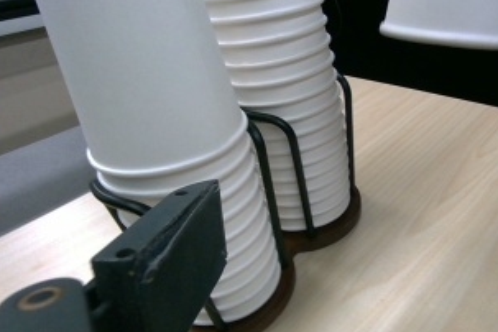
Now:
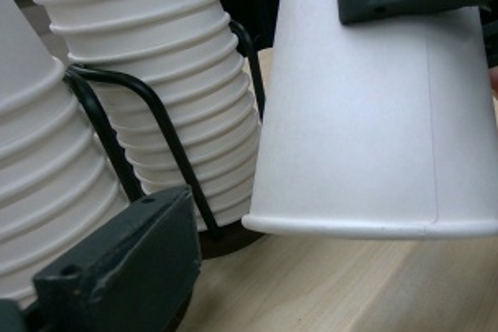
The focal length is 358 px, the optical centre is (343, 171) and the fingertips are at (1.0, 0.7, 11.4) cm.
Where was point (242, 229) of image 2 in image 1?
[331, 230]
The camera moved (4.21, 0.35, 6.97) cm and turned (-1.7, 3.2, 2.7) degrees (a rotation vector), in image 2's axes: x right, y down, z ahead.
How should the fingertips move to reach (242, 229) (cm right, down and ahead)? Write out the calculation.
In image 1: (331, 230)
Lens distortion: small
Corrected for the turn = (331, 230) rotated by (1.7, -3.2, -2.7) degrees = (314, 220)
Shift in x = 314 - 242 = 72 px
Pixels from centre = 314 - 343 = -29 px
Depth = (focal length * move right - pixels from centre * move ahead) / shift = (358 * 4.21 - (-29) * 6.97) / 72 = (1507.18 - (-202.13)) / 72 = 1709.31 / 72 = 23.7 cm
Right of the camera = (x - centre x) * depth / focal length = (242 - 343) * 23.7 / 358 = -6.7 cm
Down from the camera = (y - centre y) * depth / focal length = (229 - 171) * 23.7 / 358 = 3.8 cm
Offset = (right, down, depth) - fingertips = (-6.7, 3.8, 23.7) - (1.0, 0.7, 11.4) = (-7.7, 3.1, 12.3) cm
Between the fingers? no
